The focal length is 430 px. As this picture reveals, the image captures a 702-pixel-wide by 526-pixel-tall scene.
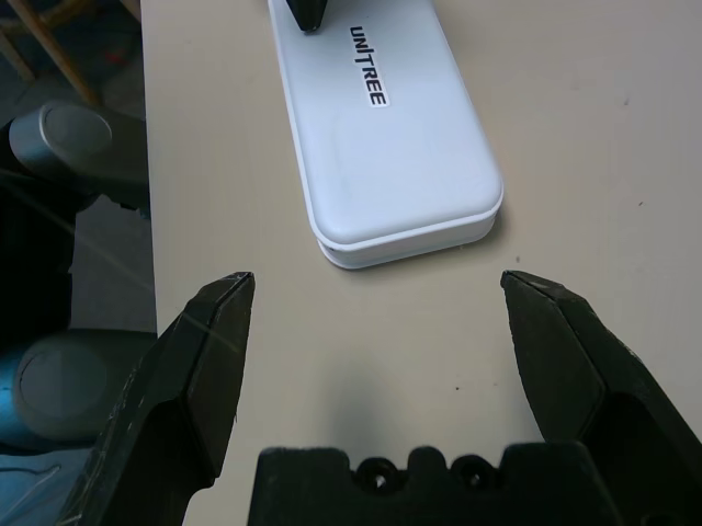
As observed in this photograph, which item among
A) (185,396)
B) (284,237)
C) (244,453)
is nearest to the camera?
(185,396)

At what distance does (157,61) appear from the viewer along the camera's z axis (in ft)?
0.863

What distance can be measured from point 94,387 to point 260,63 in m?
0.271

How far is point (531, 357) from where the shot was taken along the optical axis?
104mm

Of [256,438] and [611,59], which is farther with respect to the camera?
[611,59]

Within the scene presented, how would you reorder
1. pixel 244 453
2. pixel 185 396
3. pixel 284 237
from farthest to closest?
pixel 284 237
pixel 244 453
pixel 185 396

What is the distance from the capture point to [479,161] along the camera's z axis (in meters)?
0.191

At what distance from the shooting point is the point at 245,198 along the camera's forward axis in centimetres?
22.3

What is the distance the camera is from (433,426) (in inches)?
6.92

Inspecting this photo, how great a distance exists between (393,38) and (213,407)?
0.202 metres

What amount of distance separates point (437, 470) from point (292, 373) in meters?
0.134

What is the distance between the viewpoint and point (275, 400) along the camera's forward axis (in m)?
0.185

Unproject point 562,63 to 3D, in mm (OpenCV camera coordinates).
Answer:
(119, -109, 234)

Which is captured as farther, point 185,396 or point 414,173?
point 414,173

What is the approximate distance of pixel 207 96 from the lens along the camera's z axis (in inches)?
9.84

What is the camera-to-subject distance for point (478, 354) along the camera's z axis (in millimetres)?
185

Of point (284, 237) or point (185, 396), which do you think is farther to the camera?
point (284, 237)

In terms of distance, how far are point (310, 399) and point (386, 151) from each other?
0.375ft

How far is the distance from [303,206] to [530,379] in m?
0.144

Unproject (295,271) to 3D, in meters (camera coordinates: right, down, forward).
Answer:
(-0.024, 0.004, 0.206)

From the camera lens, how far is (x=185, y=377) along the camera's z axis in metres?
0.079

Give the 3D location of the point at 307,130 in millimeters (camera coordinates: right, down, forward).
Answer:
(-18, -62, 203)

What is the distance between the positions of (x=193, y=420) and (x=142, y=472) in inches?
0.47
